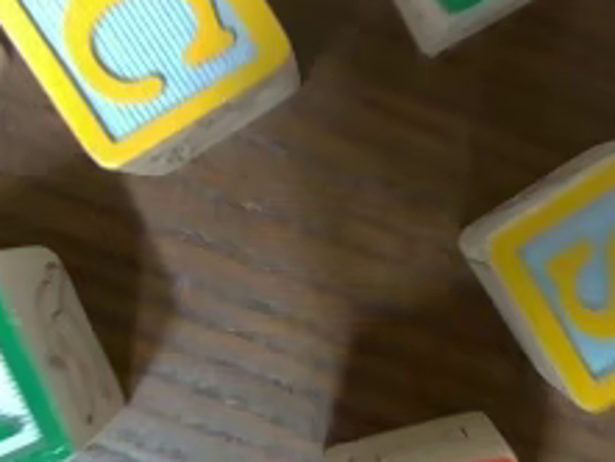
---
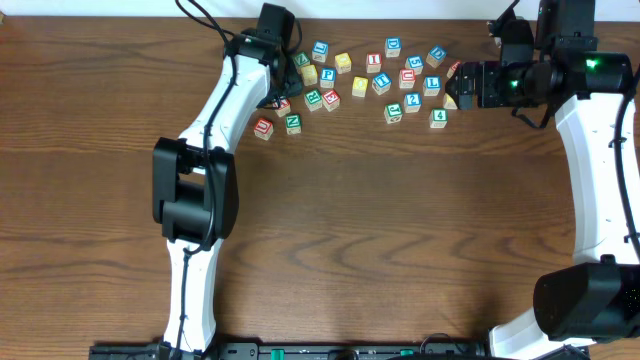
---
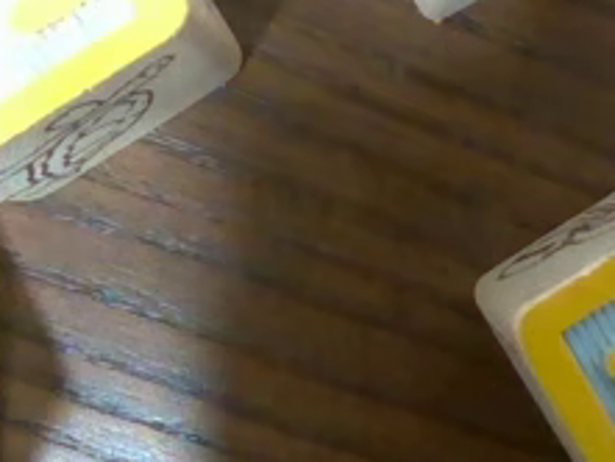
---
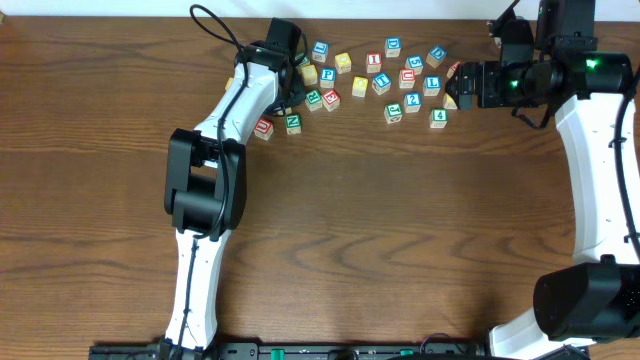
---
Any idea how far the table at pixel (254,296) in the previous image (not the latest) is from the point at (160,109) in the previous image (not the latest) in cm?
2.3
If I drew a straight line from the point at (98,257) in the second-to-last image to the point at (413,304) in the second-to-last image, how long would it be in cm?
3.6
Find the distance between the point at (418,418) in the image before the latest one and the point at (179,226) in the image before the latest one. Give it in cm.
3.5
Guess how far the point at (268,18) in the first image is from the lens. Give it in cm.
12.2
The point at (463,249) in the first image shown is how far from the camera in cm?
14.8
